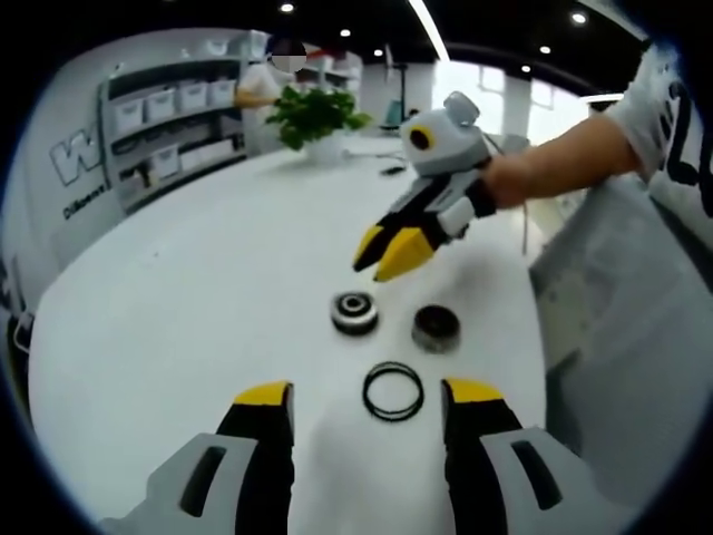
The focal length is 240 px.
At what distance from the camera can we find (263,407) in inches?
3.13

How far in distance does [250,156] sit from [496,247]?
222.4cm

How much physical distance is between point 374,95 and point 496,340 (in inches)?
212.19

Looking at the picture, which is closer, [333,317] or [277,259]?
[333,317]

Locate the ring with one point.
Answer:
[392, 390]

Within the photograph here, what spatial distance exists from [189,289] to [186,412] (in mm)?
174

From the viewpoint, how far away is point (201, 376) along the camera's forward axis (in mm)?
158

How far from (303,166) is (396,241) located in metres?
0.736

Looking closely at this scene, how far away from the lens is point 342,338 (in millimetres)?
202

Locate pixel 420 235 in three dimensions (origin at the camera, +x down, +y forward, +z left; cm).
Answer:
(-3.0, 17.6, -4.3)

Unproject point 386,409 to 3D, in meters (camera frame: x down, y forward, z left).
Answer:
(0.096, 0.149, -0.016)

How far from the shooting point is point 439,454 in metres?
0.119

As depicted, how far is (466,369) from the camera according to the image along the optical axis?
0.566 ft

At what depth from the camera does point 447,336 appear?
180mm

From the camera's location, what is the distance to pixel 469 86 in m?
3.428

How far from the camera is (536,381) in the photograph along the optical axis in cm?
15.2

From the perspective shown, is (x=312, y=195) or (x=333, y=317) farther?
(x=312, y=195)

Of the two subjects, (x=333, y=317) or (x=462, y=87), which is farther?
(x=462, y=87)
